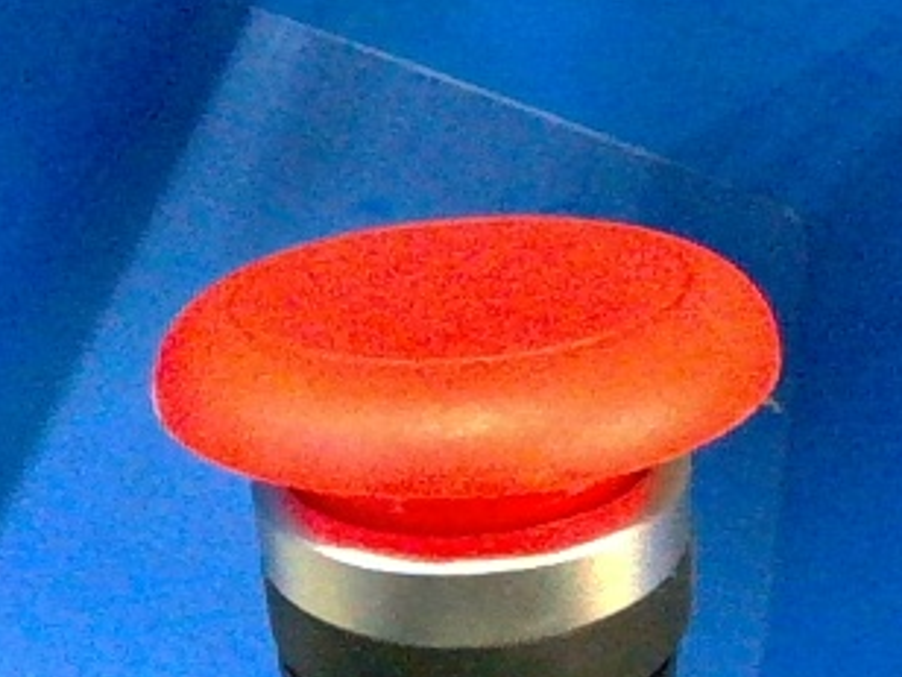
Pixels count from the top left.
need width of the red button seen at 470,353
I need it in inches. 1.6 in
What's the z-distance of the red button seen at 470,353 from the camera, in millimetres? 69 mm
